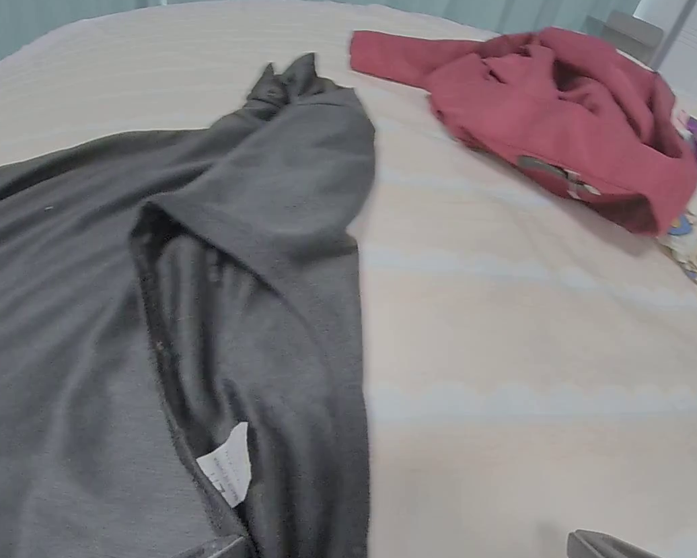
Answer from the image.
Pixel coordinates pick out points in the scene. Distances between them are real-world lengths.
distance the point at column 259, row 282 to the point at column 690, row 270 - 30.4 centimeters
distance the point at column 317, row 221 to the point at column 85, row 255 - 11.6 centimeters
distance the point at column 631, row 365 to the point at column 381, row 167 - 18.8 centimeters
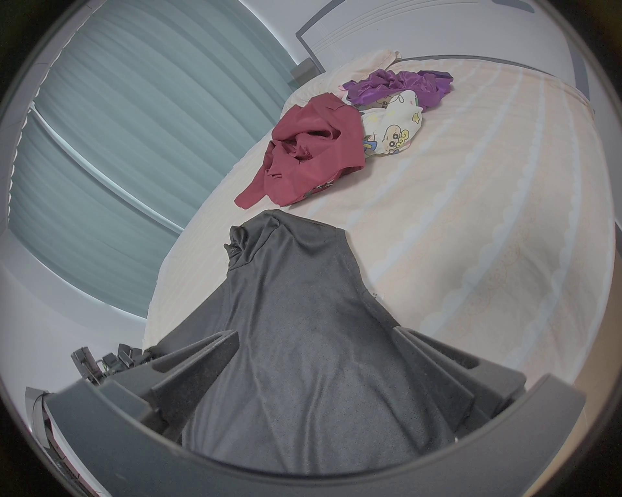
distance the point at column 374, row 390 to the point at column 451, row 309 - 9.7 centimeters
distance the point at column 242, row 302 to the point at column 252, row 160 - 75.4 centimeters
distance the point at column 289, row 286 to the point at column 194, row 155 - 148.7 centimeters
